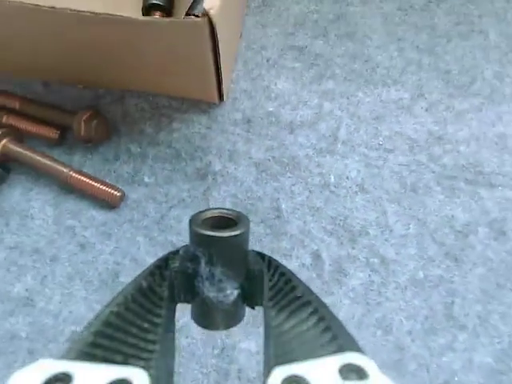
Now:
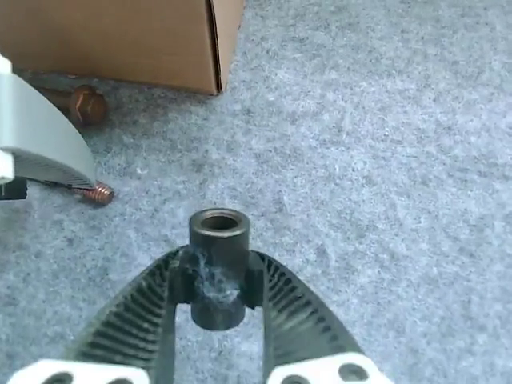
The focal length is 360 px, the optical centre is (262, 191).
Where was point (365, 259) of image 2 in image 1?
[356, 263]
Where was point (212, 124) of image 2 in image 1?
[214, 133]
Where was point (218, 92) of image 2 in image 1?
[220, 101]
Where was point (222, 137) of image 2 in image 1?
[224, 146]
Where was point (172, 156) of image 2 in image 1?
[177, 165]
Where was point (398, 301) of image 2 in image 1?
[387, 302]
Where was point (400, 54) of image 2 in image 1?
[395, 63]
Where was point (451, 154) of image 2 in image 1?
[440, 162]
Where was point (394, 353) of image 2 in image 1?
[382, 350]
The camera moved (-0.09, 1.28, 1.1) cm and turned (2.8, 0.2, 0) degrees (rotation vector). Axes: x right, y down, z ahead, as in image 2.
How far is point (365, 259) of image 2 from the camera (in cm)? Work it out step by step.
Same point in image 1: (356, 263)
Lens distortion: small
With the camera's turn undone = (356, 263) rotated by (-2.8, -0.2, 0) degrees = (356, 281)
Shift in y = 281 - 259 = 22 px
Pixels from centre = 281 - 191 = 90 px
Depth = (focal length * move down - pixels from centre * move ahead) / shift = (360 * 1.28 - 90 * 1.1) / 22 = (460.8 - 99) / 22 = 361.8 / 22 = 16.4 cm
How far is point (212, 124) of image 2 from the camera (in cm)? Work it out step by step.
Same point in image 1: (214, 133)
Lens distortion: small
With the camera's turn undone = (214, 133) rotated by (-2.8, -0.2, 0) degrees = (213, 151)
Shift in y = 151 - 124 = 27 px
Pixels from centre = 151 - 191 = -40 px
Depth = (focal length * move down - pixels from centre * move ahead) / shift = (360 * 1.28 - (-40) * 1.1) / 27 = (460.8 - (-44)) / 27 = 504.8 / 27 = 18.7 cm
